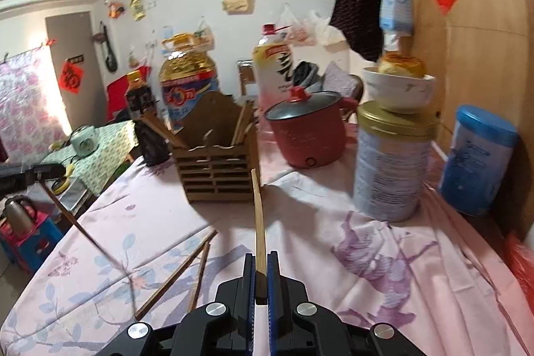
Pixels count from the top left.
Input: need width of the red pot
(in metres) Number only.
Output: 0.176
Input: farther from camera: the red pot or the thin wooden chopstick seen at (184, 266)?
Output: red pot
